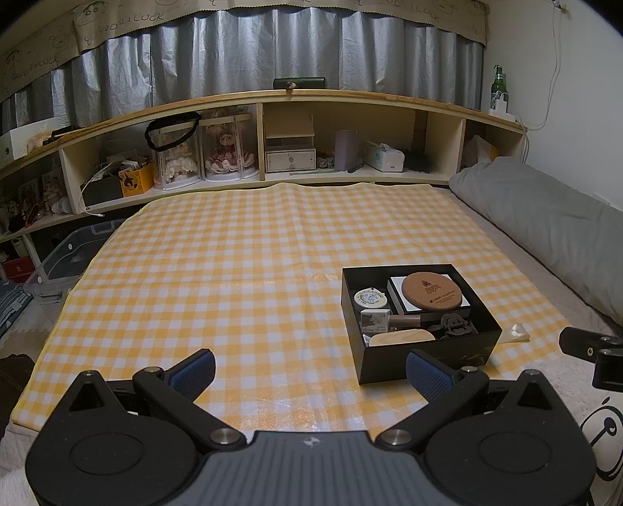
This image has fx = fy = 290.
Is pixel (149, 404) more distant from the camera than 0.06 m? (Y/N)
Y.

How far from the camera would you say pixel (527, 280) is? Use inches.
20.8

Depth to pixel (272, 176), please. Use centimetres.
88.4

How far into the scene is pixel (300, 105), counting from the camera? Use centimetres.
87.9

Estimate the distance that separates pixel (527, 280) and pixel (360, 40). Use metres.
1.050

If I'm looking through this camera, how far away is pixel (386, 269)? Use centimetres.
46.2

